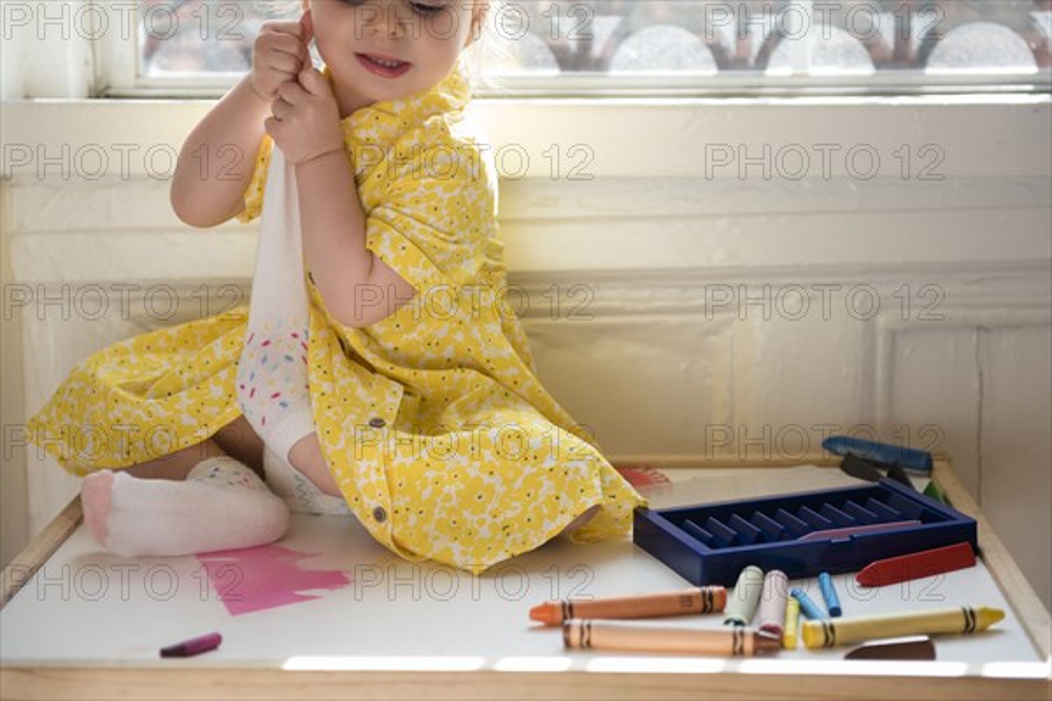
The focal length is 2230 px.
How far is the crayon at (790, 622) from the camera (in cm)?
119.5
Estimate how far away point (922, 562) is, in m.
1.284
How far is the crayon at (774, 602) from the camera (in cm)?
122.0
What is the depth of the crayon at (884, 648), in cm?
116.7
